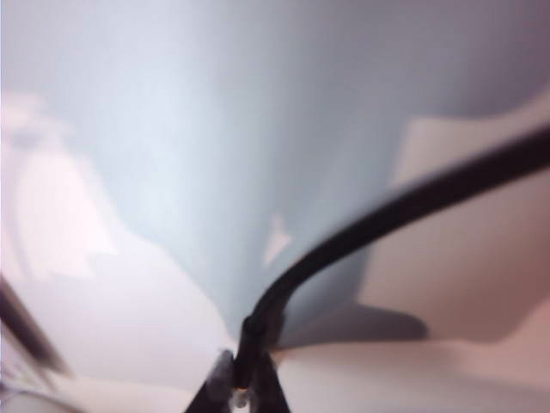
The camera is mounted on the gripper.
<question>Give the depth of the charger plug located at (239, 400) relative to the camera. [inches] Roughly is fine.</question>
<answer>4 inches.</answer>
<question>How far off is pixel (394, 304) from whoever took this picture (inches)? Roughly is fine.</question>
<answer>3 inches.</answer>
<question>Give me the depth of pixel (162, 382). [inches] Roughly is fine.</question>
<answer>6 inches.</answer>
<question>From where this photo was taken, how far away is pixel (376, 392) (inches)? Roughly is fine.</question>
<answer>4 inches.</answer>
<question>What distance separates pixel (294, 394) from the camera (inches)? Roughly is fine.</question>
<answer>5 inches.</answer>
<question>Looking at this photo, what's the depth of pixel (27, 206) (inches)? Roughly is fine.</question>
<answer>3 inches.</answer>
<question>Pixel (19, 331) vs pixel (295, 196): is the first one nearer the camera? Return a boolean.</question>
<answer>False</answer>
